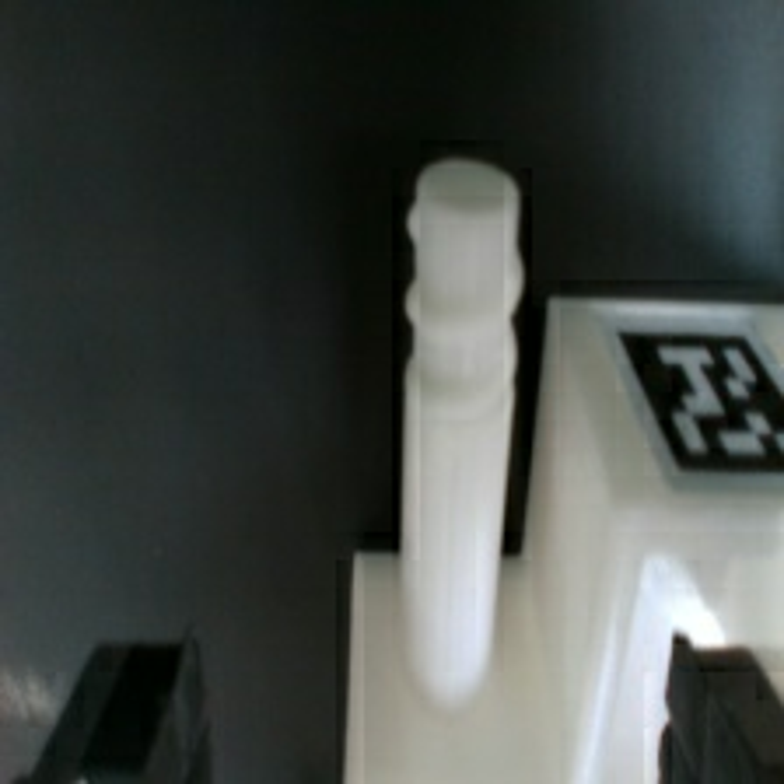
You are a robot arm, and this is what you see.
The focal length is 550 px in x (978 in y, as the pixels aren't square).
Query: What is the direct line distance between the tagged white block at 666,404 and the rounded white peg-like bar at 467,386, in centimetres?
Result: 2.8 centimetres
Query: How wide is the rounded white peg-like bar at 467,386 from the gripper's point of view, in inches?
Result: 0.6 inches
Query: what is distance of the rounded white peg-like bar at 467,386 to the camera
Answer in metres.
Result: 0.071 metres
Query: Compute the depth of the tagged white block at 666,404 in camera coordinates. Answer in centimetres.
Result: 7.6 centimetres
